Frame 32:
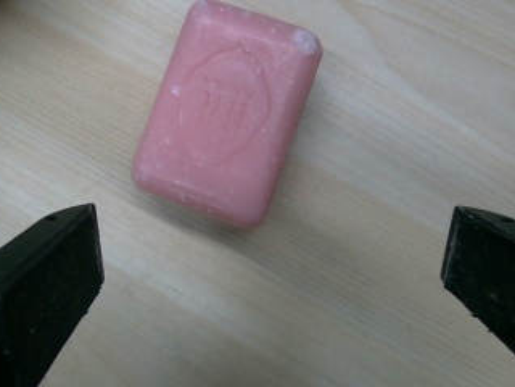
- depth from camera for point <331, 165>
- 151 mm
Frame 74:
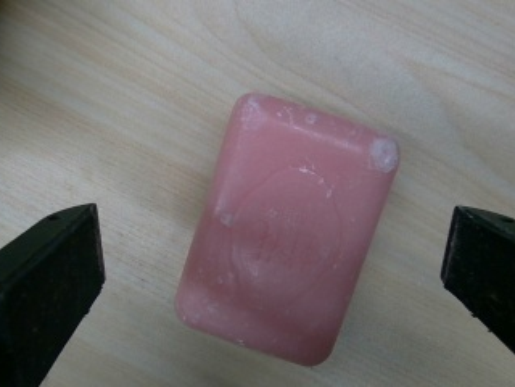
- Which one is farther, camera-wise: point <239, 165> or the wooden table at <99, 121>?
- the wooden table at <99, 121>
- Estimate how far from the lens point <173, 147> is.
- 130 mm
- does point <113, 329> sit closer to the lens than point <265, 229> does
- nope
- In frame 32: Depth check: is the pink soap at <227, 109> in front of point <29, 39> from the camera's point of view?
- yep
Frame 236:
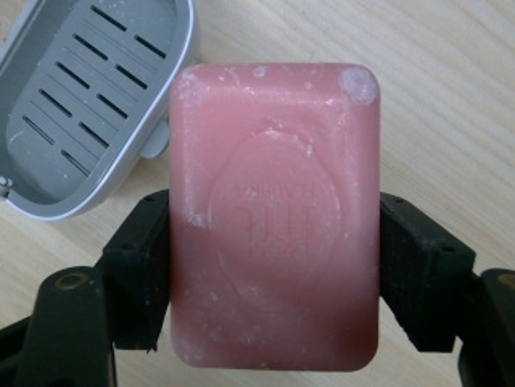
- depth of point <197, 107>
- 80 mm
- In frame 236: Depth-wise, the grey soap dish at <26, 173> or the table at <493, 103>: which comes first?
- the grey soap dish
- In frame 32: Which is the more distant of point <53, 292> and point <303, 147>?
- point <303, 147>
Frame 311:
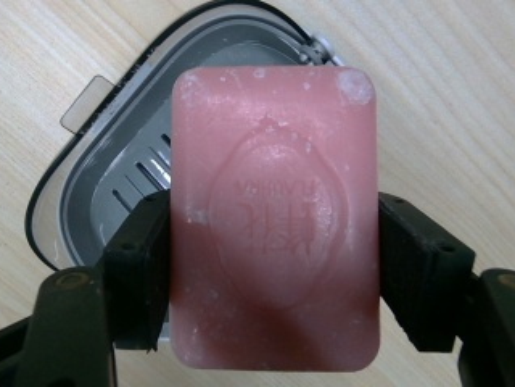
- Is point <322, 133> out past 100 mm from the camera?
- nope
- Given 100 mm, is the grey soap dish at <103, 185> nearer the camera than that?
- nope
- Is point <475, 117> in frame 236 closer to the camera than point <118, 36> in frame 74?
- nope
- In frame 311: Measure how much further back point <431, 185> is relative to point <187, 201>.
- 96 mm
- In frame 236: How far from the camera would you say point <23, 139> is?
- 172 mm
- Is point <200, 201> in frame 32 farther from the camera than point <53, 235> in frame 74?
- yep
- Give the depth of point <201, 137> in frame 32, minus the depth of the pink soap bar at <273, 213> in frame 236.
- 41 mm
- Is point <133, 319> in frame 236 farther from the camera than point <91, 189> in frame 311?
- nope
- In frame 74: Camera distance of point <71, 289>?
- 74 mm
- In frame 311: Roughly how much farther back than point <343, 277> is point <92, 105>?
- 80 mm
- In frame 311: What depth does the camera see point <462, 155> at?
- 176 mm
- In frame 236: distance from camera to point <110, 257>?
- 68 mm
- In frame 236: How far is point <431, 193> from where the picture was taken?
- 206 mm
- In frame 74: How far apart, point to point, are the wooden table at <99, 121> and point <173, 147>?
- 30 mm
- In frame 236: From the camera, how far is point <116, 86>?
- 162 mm
